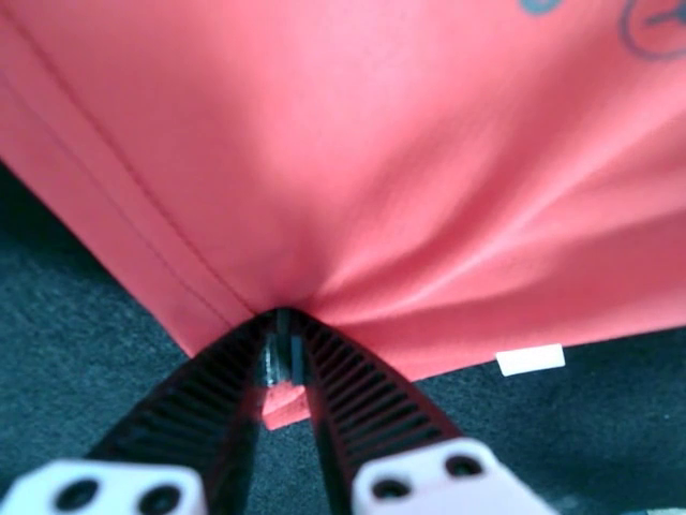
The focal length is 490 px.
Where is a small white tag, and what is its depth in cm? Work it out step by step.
Pixel: (547, 356)
Edges: (500, 364), (562, 354)
Size in the image = sqrt((562 - 500)**2 + (364 - 354)**2) = 63 px
Physical size ~ 1.7 cm
Distance = focal length * physical size / size in the image = 490 * 1.7 / 63 = 13.2 cm
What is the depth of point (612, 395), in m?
0.146
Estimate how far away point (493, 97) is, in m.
0.106
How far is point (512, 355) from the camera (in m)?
0.139
